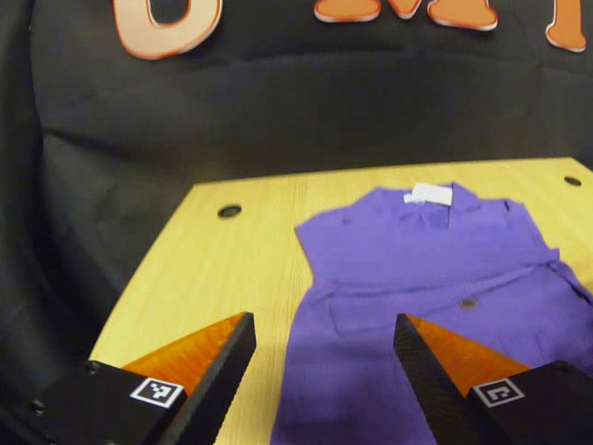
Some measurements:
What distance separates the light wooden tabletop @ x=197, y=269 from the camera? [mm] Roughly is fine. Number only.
524
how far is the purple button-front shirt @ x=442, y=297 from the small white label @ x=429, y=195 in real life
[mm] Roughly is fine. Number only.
308
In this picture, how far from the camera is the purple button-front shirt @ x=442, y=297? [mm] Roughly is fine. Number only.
362
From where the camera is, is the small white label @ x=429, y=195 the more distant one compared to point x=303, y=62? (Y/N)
Y.
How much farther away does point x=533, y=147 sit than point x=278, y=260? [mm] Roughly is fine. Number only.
82
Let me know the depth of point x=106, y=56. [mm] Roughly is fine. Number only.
470
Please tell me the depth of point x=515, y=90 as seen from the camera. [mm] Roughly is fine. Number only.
482
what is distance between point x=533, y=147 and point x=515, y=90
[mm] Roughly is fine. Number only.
230
